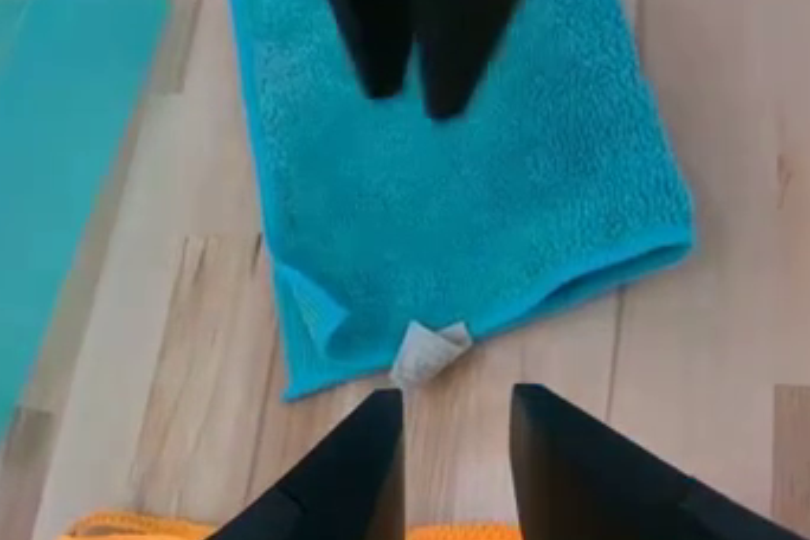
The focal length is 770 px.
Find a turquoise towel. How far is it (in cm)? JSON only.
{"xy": [477, 219], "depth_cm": 26.6}
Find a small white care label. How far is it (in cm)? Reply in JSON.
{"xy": [429, 349], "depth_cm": 25.1}
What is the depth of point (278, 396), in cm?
28.3
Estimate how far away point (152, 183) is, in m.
0.35
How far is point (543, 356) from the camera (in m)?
0.25
